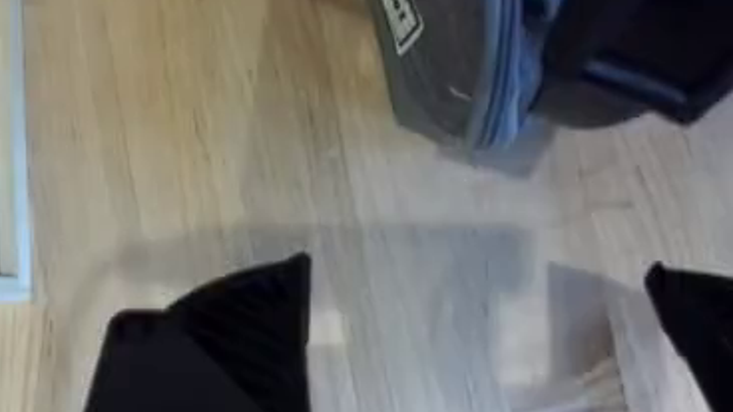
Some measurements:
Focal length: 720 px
Compute the depth of point (421, 411) in camera coordinates. Tell me briefly. -> 0.296 m.
what is distance of point (419, 389) to the camera
Answer in a sentence. -> The depth is 0.297 m.
From the camera, how far is point (263, 243)? Tell me briefly. -> About 0.304 m.
Tell me how far into the scene point (114, 309) sits, measured from the camera. Tell me briefly. -> Approximately 0.303 m.
I want to know how far point (490, 142) is from the camera. Tell me briefly. -> Maybe 0.268 m.
What's the depth to point (337, 391)? Tell me briefly. -> 0.297 m from the camera.
Checking: how far is point (331, 353) from my camera right now? Answer in a sentence. -> Point (331, 353) sits about 0.298 m away.
